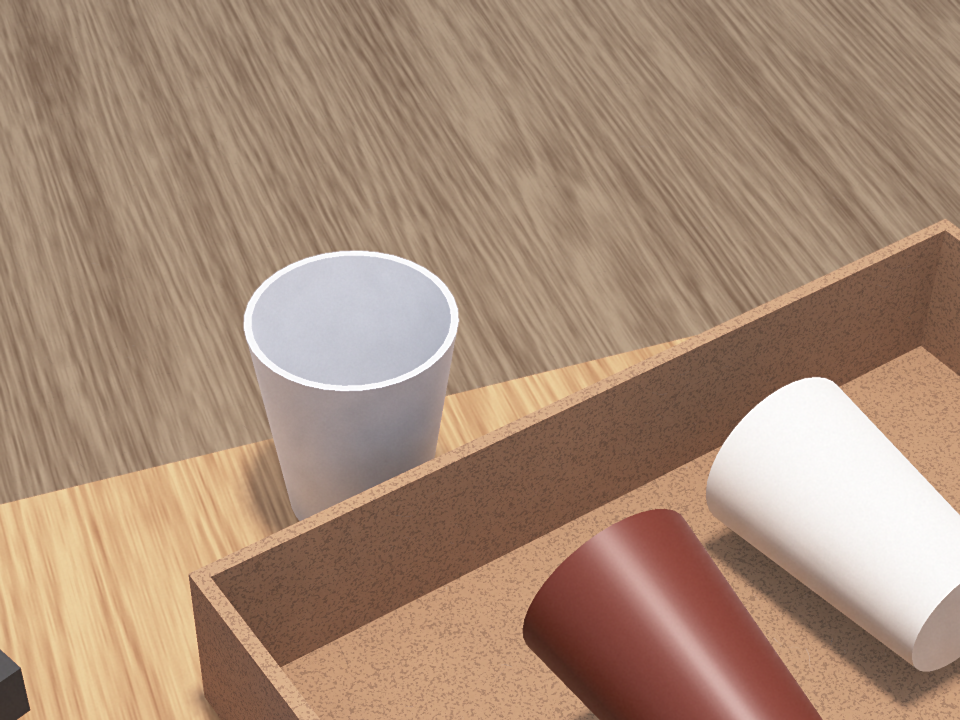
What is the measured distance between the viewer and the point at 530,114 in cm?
246.2

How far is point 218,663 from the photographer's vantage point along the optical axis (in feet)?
2.54

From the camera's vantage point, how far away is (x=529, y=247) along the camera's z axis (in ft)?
7.44

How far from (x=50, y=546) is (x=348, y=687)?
15.7 centimetres

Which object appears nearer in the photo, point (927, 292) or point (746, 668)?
point (746, 668)

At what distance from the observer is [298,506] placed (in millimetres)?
876

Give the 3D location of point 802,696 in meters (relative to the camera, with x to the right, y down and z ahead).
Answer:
(0.113, 0.118, 0.696)

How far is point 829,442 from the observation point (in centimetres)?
81.7

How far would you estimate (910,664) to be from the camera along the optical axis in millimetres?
825

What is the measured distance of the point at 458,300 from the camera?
2196 millimetres

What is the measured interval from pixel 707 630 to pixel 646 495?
0.664ft

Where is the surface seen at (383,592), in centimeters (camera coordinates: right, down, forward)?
(-4.0, 9.7, 83.3)

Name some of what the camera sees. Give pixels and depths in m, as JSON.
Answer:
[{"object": "cup", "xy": [845, 517], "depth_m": 0.799}]

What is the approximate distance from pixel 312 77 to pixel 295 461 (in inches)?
67.87

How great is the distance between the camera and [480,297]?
7.218 ft

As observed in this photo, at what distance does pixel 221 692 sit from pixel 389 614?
0.09 m

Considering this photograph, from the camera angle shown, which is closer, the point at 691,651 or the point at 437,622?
the point at 691,651

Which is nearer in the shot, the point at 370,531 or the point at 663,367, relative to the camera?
the point at 370,531
